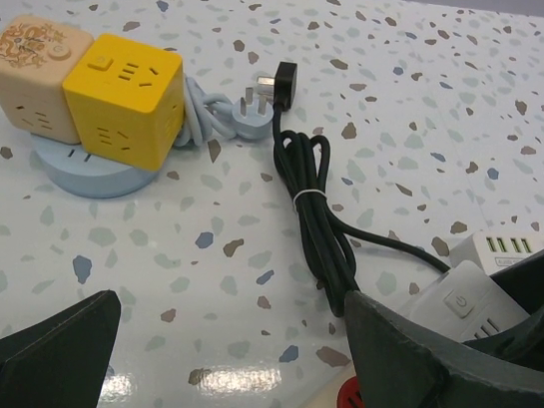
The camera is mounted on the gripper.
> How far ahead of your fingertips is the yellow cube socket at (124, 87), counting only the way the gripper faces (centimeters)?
14.7
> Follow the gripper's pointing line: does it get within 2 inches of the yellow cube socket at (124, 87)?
No
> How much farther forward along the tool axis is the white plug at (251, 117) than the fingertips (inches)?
8.6
